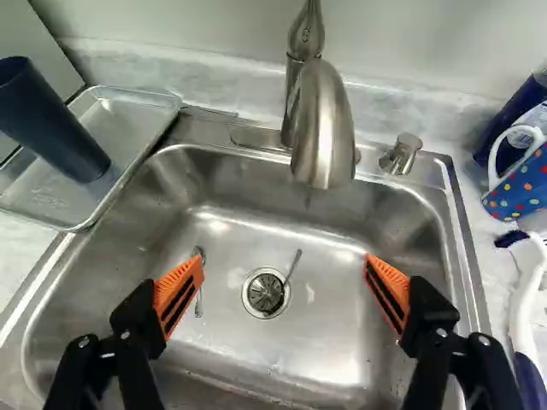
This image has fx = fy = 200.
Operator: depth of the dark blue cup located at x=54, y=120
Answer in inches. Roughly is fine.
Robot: around 11 in
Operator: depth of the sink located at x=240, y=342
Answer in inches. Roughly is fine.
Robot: around 17 in
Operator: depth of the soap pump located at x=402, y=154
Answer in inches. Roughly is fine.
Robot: around 14 in
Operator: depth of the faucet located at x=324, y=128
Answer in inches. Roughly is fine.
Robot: around 6 in
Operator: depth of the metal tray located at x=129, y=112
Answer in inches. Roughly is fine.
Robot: around 18 in
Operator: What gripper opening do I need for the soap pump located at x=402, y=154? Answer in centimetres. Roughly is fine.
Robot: around 4 cm
